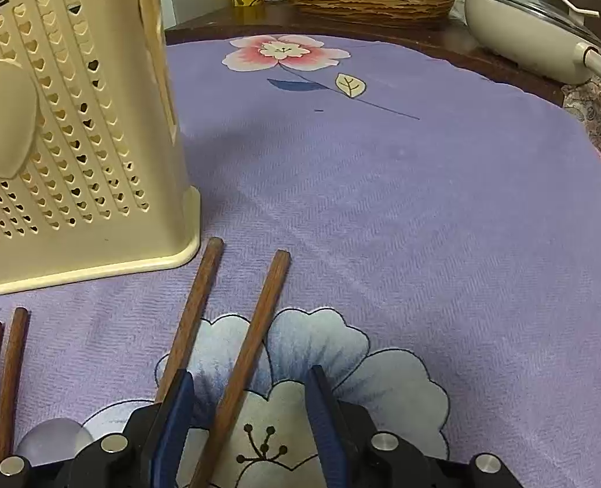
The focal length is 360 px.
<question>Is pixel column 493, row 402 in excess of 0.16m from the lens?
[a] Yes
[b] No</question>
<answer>b</answer>
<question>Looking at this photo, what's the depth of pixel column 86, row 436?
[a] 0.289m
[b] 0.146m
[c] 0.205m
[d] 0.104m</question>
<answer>d</answer>
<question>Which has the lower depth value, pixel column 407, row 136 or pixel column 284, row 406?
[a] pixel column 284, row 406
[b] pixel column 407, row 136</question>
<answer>a</answer>
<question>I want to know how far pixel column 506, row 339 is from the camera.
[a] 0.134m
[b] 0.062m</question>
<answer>a</answer>
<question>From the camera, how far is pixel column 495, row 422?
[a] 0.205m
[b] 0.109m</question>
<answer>b</answer>
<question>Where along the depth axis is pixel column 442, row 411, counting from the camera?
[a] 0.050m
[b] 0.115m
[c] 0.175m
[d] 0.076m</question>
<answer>b</answer>
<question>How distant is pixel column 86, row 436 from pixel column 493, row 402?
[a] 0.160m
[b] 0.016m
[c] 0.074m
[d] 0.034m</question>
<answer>a</answer>
